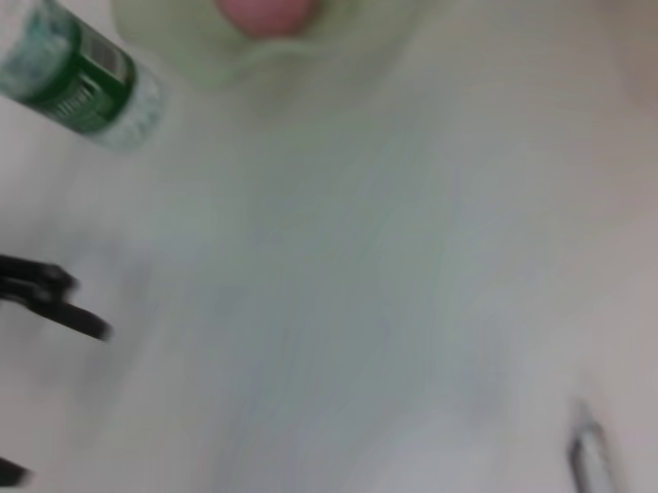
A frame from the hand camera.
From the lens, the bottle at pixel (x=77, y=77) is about 34.2 centimetres away.
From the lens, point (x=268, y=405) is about 32.5 centimetres away.
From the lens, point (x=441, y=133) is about 32.8 centimetres away.
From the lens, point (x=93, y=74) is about 34.9 centimetres away.
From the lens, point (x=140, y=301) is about 37.6 centimetres away.
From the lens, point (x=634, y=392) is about 26.1 centimetres away.
